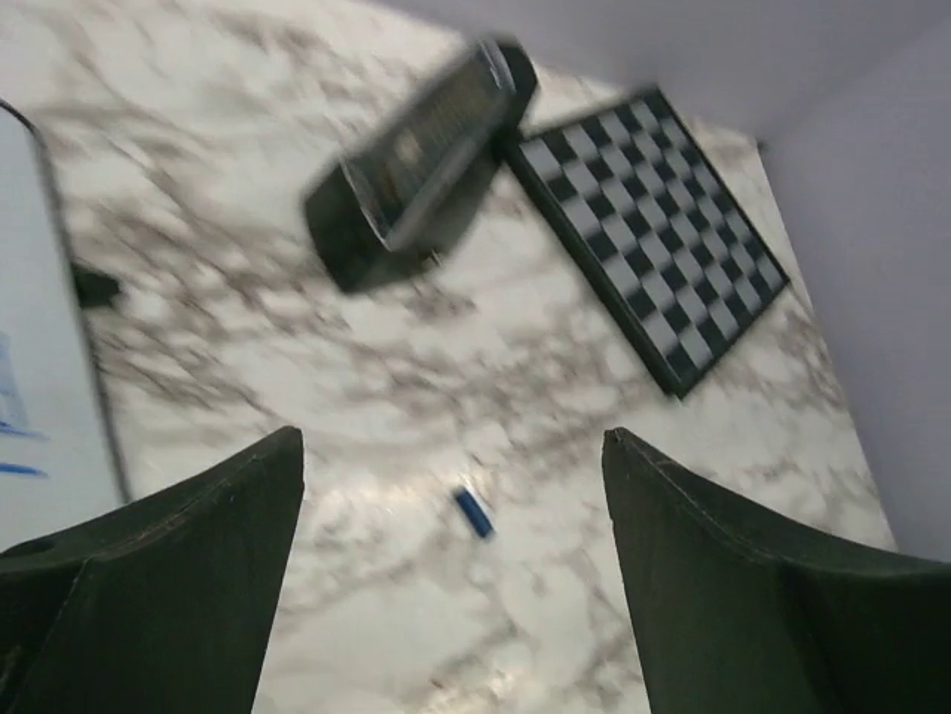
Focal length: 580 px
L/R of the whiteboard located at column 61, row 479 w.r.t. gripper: Left.
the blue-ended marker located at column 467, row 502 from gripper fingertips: 12.1 inches.
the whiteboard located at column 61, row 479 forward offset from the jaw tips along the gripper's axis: 2.4 inches.
